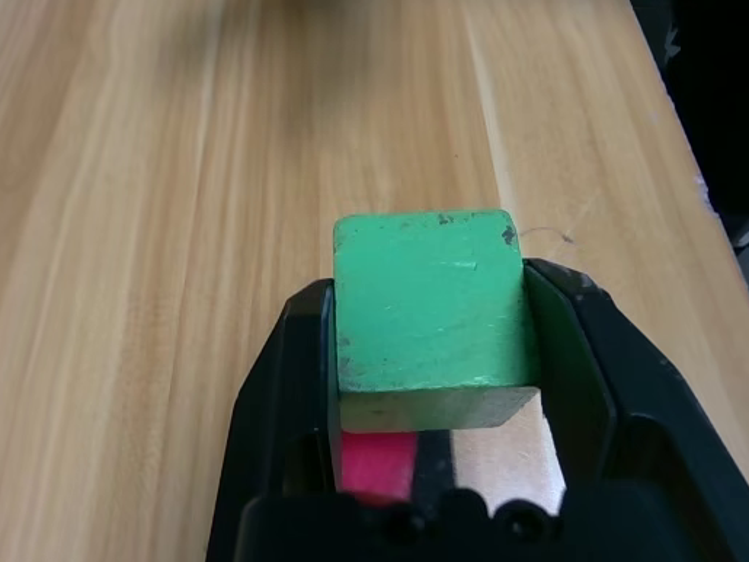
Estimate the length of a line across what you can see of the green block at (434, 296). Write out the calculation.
Actual size ≈ 5.6 cm
Edges: (431, 212), (440, 429)
Apparent size = √((440 - 431)² + (429 - 212)²) = 217 px
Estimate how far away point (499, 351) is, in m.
0.12
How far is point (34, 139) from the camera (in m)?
0.28
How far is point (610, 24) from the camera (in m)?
0.31
